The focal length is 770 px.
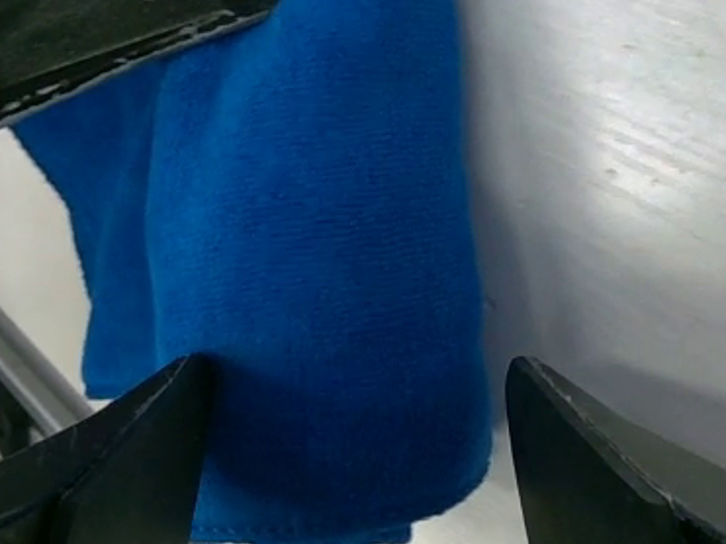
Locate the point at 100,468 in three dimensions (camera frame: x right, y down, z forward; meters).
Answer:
(-0.031, 0.023, 0.090)

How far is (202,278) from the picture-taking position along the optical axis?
5.84 inches

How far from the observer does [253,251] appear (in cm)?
14.5

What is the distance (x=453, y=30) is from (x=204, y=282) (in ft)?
0.23

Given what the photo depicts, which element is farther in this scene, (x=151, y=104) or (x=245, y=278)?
(x=151, y=104)

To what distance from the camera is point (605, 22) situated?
0.14m

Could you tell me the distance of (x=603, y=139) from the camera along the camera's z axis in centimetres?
14.6

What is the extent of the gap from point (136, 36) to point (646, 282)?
11.1 cm

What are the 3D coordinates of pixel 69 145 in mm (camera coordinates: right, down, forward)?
(-77, -33, 203)

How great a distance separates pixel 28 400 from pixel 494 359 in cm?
26.8

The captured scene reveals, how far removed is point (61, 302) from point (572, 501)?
27.0 cm

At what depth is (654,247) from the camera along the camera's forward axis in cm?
14.4

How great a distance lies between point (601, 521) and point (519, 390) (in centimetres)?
5.1

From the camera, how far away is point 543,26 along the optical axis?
5.88 inches

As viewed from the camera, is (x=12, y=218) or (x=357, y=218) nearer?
(x=357, y=218)

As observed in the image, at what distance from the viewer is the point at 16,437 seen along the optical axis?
372 mm

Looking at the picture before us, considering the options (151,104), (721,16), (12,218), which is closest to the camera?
(721,16)

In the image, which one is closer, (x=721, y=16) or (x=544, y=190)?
(x=721, y=16)

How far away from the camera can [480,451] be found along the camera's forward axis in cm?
15.2

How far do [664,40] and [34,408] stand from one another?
32.2 cm

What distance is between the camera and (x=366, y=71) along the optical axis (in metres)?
0.14

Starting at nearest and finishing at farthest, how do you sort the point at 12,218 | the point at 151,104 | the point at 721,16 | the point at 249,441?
the point at 721,16, the point at 249,441, the point at 151,104, the point at 12,218

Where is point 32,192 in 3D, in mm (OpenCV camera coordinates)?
(-138, -33, 320)
